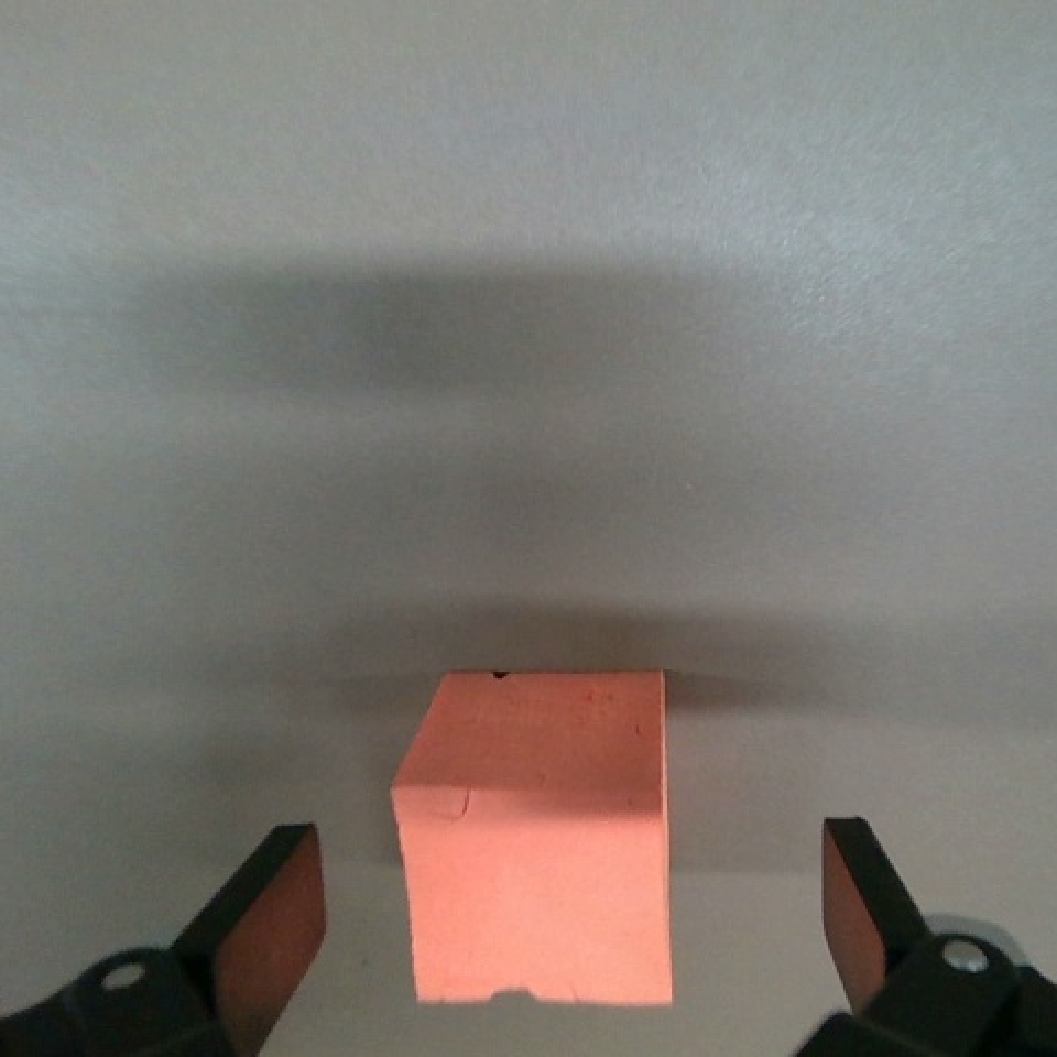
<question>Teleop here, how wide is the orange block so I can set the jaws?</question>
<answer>0.058 m</answer>
